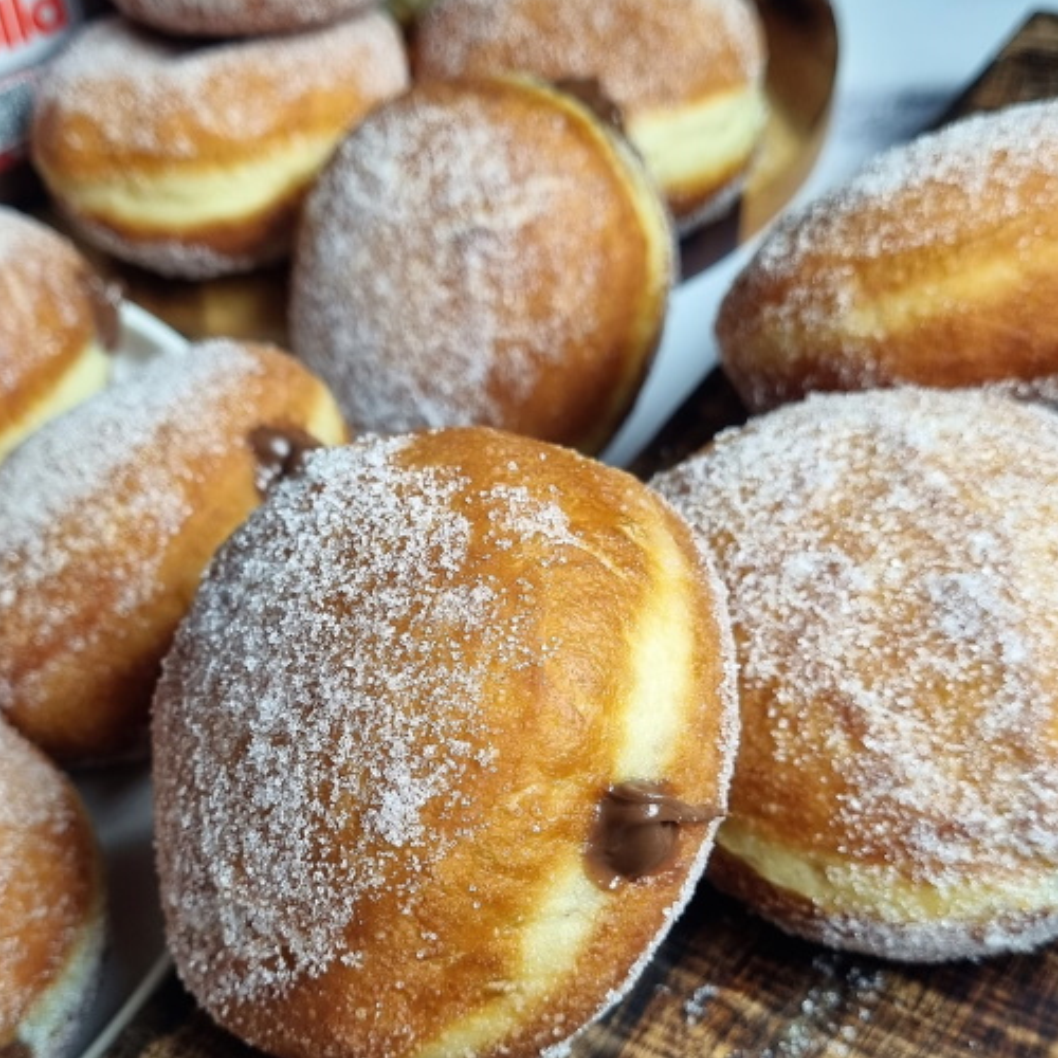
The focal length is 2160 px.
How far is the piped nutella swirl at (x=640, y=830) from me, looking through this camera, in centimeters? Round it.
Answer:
Around 27 cm
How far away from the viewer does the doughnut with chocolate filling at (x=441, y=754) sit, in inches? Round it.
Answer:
Around 11 in
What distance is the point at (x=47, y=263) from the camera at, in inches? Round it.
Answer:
Around 16 in
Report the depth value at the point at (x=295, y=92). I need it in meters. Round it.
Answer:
Around 0.44 m
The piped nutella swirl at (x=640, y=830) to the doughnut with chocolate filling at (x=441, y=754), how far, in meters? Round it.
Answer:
Around 0.03 m
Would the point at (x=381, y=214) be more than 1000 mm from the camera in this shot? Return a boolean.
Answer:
False
